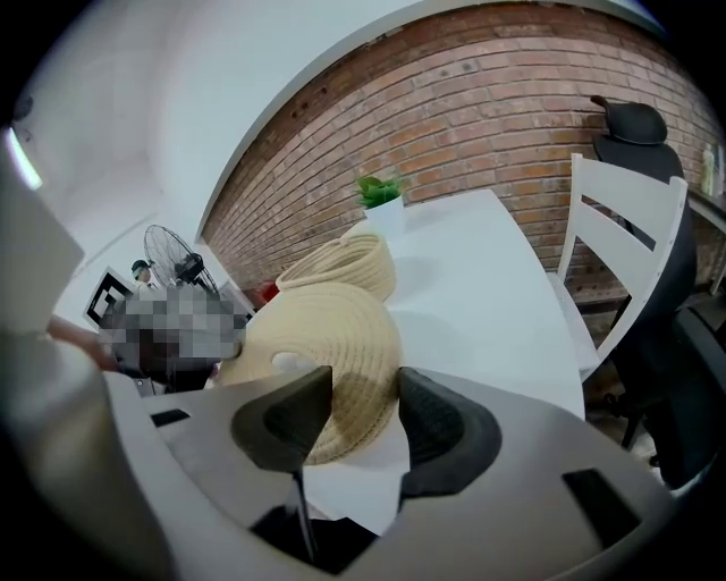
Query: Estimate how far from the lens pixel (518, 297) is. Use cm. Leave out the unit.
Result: 16.0
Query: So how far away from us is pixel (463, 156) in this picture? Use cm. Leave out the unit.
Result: 49.4
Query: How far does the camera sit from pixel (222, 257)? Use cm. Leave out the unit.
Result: 193.3
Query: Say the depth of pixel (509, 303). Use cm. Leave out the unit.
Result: 16.2
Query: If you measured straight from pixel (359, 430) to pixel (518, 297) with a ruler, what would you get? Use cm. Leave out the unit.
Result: 21.1
